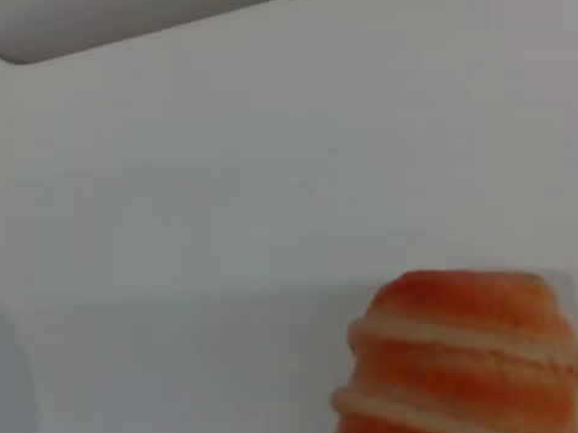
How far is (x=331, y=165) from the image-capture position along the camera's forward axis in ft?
0.80

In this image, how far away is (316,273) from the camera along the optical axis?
22.9 centimetres

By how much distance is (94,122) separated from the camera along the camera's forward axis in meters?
0.30

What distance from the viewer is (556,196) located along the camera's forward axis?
0.21m

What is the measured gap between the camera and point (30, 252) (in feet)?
0.95

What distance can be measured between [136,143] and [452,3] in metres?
0.13

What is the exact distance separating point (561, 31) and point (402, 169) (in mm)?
61

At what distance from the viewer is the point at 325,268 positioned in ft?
0.75

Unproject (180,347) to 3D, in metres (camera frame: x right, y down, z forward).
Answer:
(-0.035, 0.043, 0.238)

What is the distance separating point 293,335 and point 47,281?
0.355 feet

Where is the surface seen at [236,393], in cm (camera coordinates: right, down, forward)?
(-1.6, 5.4, 22.2)

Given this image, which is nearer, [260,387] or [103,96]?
[260,387]

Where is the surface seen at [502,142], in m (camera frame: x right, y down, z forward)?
(0.062, -0.021, 0.221)

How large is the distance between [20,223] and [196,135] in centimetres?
8.5

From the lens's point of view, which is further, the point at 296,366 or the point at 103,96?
the point at 103,96

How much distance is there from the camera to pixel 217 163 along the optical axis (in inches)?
10.46

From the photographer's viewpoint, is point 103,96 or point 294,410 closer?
point 294,410

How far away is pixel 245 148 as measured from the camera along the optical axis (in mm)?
263

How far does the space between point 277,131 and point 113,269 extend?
0.254 ft

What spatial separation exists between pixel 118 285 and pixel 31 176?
0.08 m

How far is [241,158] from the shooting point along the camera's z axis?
10.31 inches
